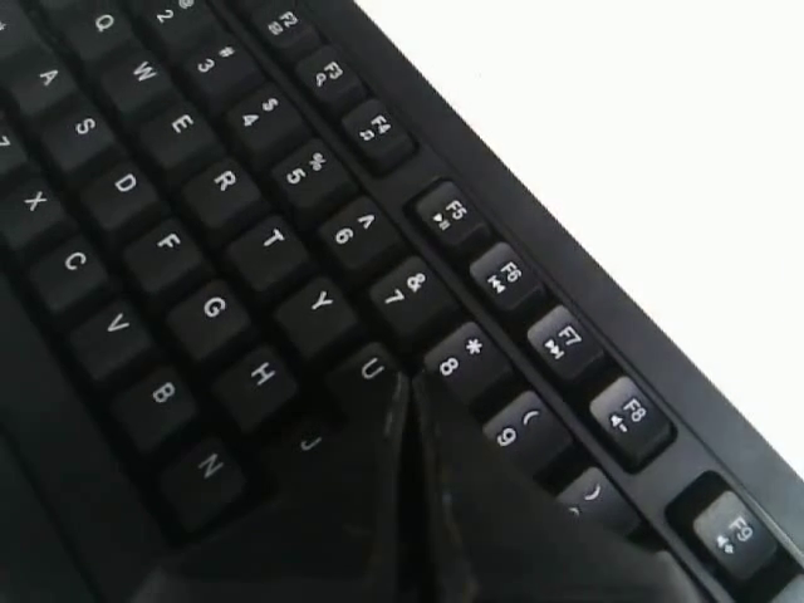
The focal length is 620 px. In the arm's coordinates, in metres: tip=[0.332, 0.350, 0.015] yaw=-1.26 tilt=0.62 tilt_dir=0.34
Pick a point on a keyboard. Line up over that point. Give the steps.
Keyboard: at (255, 225)
Going straight down, the gripper lands at: (408, 451)
Gap right in the image ≈ -0.035 m
Gap up in the image ≈ 0.048 m
Image right, in the arm's axes = (cos(yaw), sin(yaw)) = (cos(-1.26), sin(-1.26)) = (0.306, -0.952)
Image up, in the arm's axes = (-sin(yaw), cos(yaw)) = (0.952, 0.306)
Move = gap right × image right + gap up × image up = -0.035 × (0.306, -0.952) + 0.048 × (0.952, 0.306) = (0.035, 0.048) m
Goal = tip + move = (0.332, 0.350) + (0.035, 0.048) = (0.367, 0.398) m
Length of the move = √(0.035² + 0.048²) = 0.059 m
Lined up before the move (within 0.02 m)? 0.059 ≥ 0.02, so no
